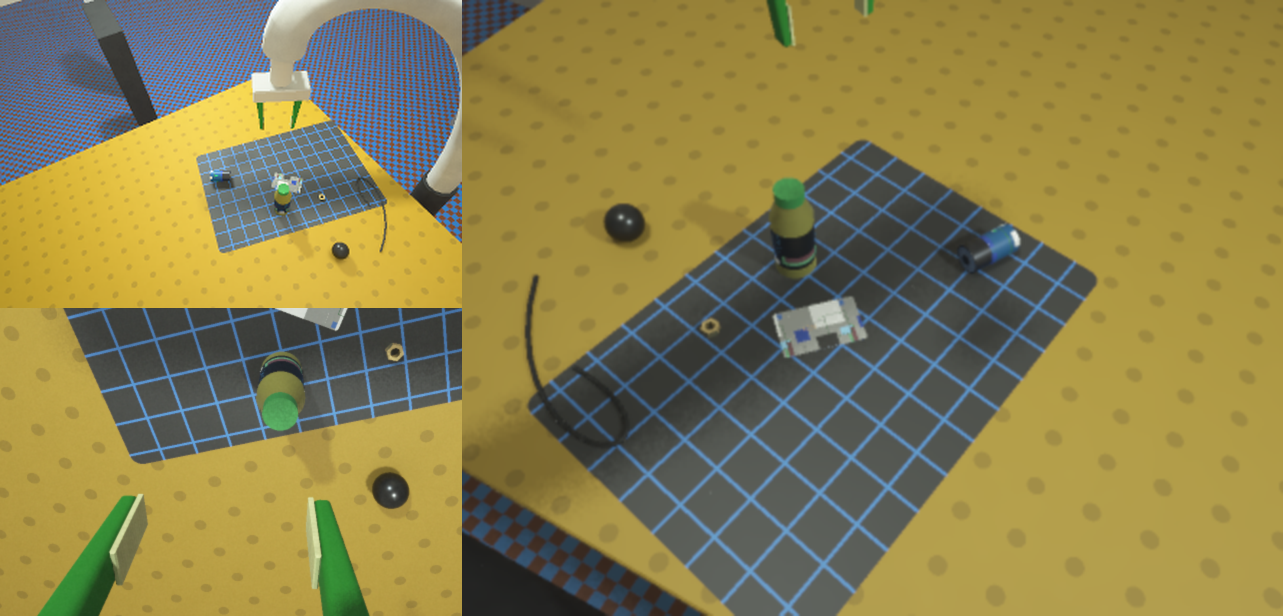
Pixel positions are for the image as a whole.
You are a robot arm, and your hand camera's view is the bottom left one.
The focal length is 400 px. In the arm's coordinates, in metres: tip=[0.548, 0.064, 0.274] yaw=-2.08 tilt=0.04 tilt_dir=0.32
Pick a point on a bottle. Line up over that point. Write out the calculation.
Bottle: at (280, 390)
Where the gripper would land: (265, 329)
Gap right in the picture ≈ 0.018 m
Gap up in the picture ≈ -0.031 m
Picture right, in the arm's axes = (cos(yaw), sin(yaw)) = (cos(-2.08), sin(-2.08)) = (-0.487, -0.873)
Picture up, in the arm's axes = (-sin(yaw), cos(yaw)) = (0.873, -0.487)
Move = gap right × picture right + gap up × picture up = 0.018 × (-0.487, -0.873) + (-0.031) × (0.873, -0.487) = (-0.036, -0.001) m
Goal = tip + move = (0.548, 0.064) + (-0.036, -0.001) = (0.512, 0.063) m
Distance to move = √((-0.036)² + (-0.001)²) = 0.036 m
Lined up already (within 0.02 m)? 0.036 ≥ 0.02, so no
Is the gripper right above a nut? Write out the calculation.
Nut: at (397, 355)
Where the gripper would land: (265, 329)
Gap right in the picture ≈ 0.139 m
Gap up in the picture ≈ -0.023 m
Picture right, in the arm's axes = (cos(yaw), sin(yaw)) = (cos(-2.08), sin(-2.08)) = (-0.487, -0.873)
Picture up, in the arm's axes = (-sin(yaw), cos(yaw)) = (0.873, -0.487)
Move = gap right × picture right + gap up × picture up = 0.139 × (-0.487, -0.873) + (-0.023) × (0.873, -0.487) = (-0.088, -0.110) m
Goal = tip + move = (0.548, 0.064) + (-0.088, -0.110) = (0.460, -0.046) m
Distance to move = √((-0.088)² + (-0.110)²) = 0.141 m
Lined up (within 0.02 m)? 0.141 ≥ 0.02, so no
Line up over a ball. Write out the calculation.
Ball: at (390, 490)
Where the gripper would land: (265, 329)
Gap right in the picture ≈ 0.146 m
Gap up in the picture ≈ -0.171 m
Picture right, in the arm's axes = (cos(yaw), sin(yaw)) = (cos(-2.08), sin(-2.08)) = (-0.487, -0.873)
Picture up, in the arm's axes = (-sin(yaw), cos(yaw)) = (0.873, -0.487)
Move = gap right × picture right + gap up × picture up = 0.146 × (-0.487, -0.873) + (-0.171) × (0.873, -0.487) = (-0.220, -0.044) m
Goal = tip + move = (0.548, 0.064) + (-0.220, -0.044) = (0.328, 0.020) m
Distance to move = √((-0.220)² + (-0.044)²) = 0.224 m
Lined up already (within 0.02 m)? 0.224 ≥ 0.02, so no
